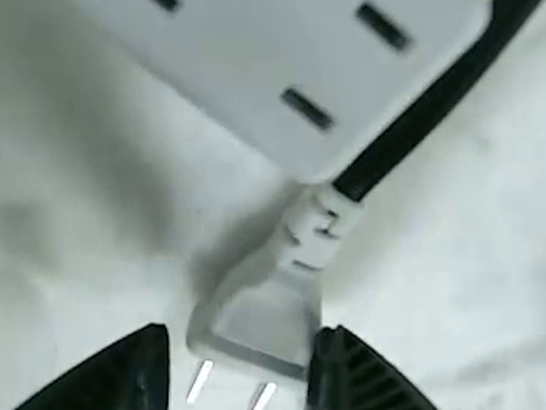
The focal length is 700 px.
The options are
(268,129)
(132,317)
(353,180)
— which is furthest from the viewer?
(132,317)

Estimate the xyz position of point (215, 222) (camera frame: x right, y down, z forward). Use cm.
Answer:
(-1.0, 0.3, 11.8)

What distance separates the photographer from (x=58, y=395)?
0.105m

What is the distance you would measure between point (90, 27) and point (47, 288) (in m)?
0.054

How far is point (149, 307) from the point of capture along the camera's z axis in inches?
5.17

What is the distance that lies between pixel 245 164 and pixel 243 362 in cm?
3.8

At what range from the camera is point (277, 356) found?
127 mm

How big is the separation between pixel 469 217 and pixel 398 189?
13mm

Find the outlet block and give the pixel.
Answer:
[248,11]

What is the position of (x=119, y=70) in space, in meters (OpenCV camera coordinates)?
(-0.023, -0.020, 0.103)

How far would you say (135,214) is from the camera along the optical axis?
0.118 m

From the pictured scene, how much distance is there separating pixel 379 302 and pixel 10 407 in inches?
3.48

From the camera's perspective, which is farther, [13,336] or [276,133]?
[13,336]

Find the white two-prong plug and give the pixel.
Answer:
[251, 314]

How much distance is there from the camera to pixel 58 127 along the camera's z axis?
4.31 inches

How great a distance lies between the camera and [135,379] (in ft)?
0.370

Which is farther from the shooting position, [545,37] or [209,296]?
[209,296]

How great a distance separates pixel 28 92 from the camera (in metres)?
0.106

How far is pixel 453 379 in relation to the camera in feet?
0.450
